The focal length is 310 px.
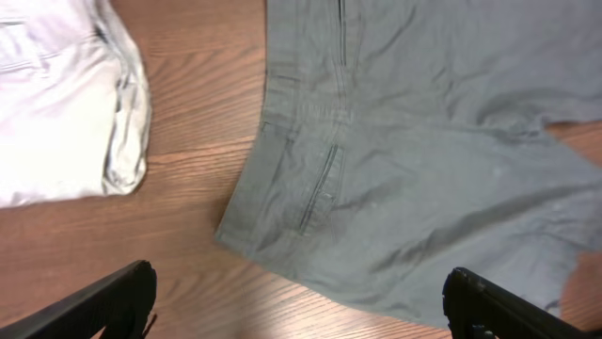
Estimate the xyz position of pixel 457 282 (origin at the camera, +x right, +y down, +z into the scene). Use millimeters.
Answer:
(45, 33, 89)

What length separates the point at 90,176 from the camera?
32.7 cm

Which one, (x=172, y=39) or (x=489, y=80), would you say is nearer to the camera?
(x=172, y=39)

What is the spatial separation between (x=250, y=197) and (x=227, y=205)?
0.032 meters

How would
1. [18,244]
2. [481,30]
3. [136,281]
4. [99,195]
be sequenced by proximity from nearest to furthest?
[136,281], [99,195], [18,244], [481,30]

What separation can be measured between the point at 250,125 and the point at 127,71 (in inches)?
6.25

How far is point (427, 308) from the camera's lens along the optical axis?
421 millimetres

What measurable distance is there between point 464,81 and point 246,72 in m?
0.307

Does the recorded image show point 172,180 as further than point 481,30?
No

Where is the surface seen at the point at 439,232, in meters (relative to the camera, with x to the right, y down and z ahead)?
(0.193, 0.087, 0.429)

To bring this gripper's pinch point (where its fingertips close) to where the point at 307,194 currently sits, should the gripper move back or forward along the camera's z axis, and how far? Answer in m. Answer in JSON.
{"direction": "forward", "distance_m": 0.315}

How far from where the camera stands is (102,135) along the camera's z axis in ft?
1.086

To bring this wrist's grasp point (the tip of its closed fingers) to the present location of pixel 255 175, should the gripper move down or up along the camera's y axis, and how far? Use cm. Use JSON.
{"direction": "up", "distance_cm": 2.7}

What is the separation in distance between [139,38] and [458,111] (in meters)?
0.443

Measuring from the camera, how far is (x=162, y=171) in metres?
0.391

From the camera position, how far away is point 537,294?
1.453ft

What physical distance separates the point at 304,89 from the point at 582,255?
47.9 cm

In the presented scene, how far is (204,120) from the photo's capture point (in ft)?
1.304

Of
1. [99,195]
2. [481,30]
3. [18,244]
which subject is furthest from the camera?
[481,30]

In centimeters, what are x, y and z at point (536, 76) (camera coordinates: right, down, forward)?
(34.5, -13.8, 44.6)

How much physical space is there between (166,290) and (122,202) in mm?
125

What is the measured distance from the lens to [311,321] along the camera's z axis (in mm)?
412

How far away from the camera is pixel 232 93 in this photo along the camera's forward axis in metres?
0.401

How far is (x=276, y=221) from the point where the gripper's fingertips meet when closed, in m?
0.314

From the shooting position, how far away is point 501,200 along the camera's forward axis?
1.440 feet

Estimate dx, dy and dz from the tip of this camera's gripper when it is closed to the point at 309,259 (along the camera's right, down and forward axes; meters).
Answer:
(0.010, 0.085, 0.312)

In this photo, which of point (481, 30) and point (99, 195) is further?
point (481, 30)
